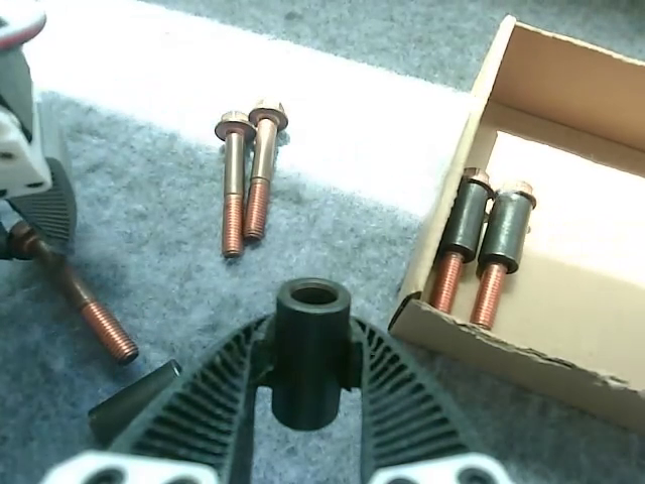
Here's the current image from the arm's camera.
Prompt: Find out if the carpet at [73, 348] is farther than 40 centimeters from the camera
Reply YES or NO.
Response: NO

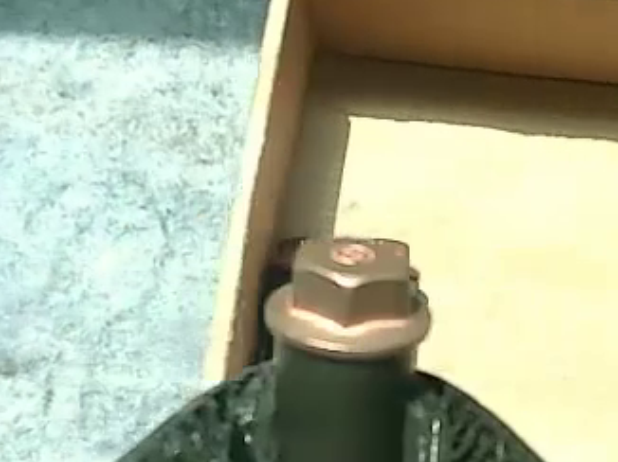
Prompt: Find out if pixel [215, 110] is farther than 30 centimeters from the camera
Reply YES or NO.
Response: NO

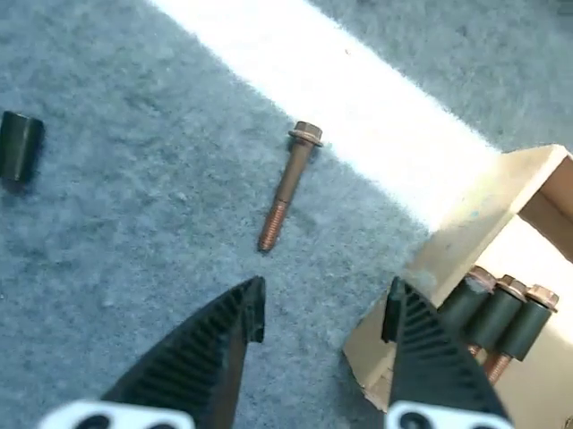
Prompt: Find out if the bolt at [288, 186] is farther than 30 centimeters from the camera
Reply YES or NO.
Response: NO

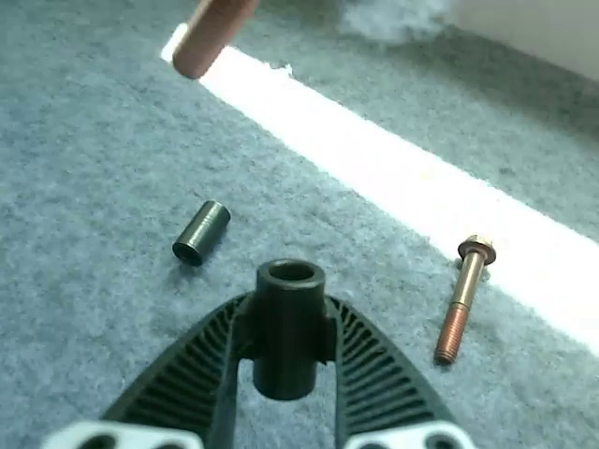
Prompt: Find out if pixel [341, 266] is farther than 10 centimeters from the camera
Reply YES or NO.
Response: YES

